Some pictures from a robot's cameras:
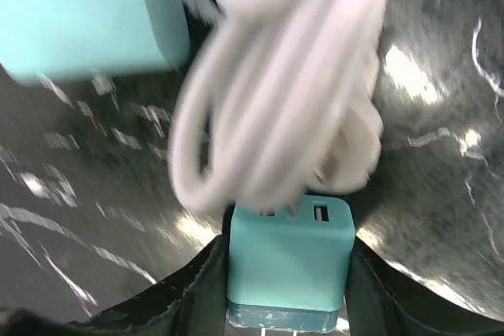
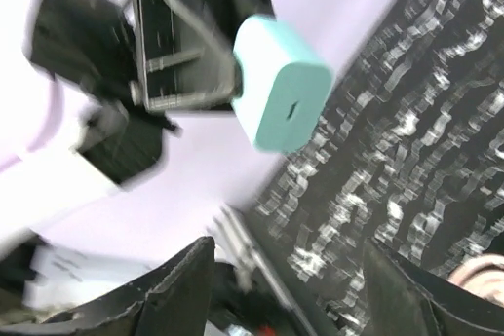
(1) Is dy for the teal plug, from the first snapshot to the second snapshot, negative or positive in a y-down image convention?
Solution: negative
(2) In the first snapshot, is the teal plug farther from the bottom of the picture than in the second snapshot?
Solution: no
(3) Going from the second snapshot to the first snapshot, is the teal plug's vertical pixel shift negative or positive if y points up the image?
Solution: negative
